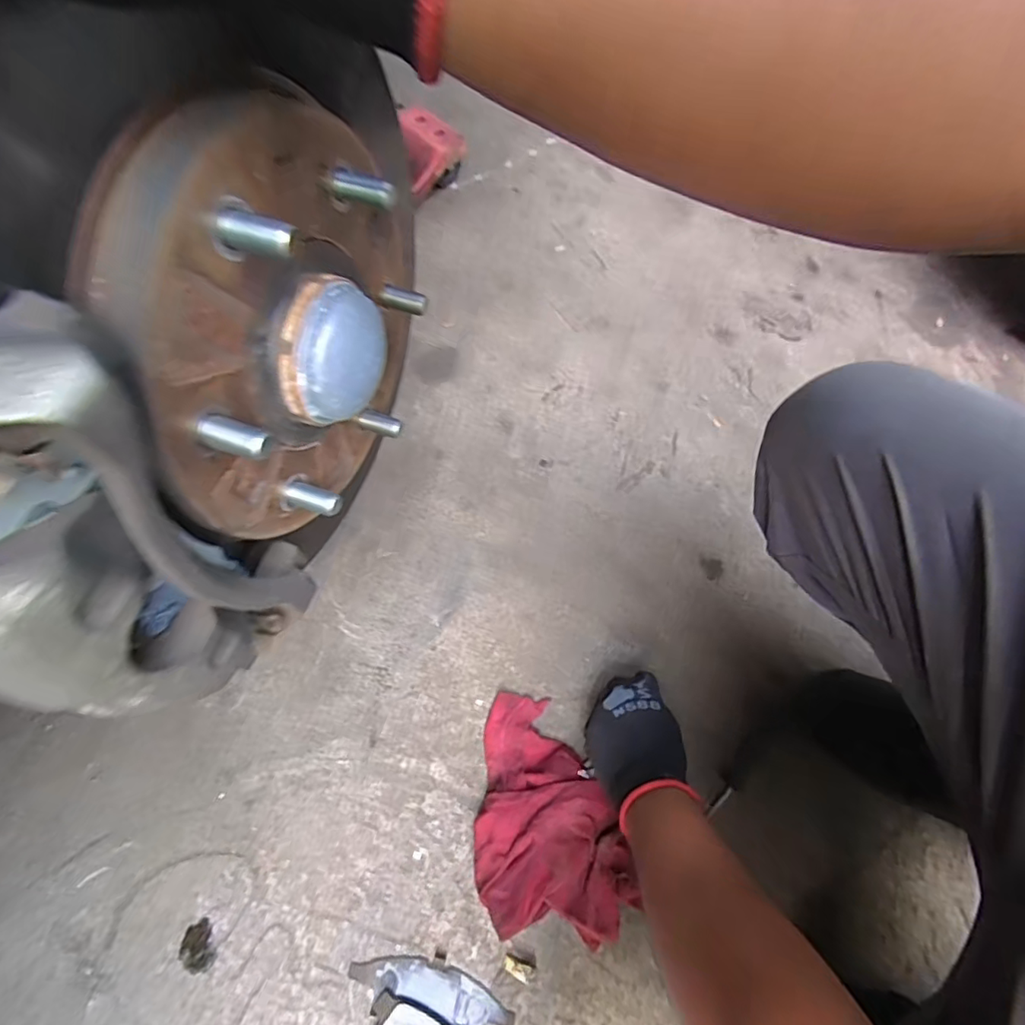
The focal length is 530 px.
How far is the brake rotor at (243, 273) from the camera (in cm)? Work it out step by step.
Endpoints: (250, 62), (253, 543)
Actual size ≈ 22.1 cm
Size in pixels = √((253 - 250)² + (543 - 62)²) = 481 px
Distance = focal length × actual size / size in pixels = 530 × 22.1 / 481 = 24.4 cm
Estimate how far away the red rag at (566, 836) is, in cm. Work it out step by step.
Endpoints: (510, 691), (510, 940)
Actual size ≈ 23.6 cm
Size in pixels = 940 - 691 = 249 px
Distance = focal length × actual size / size in pixels = 530 × 23.6 / 249 = 50.2 cm
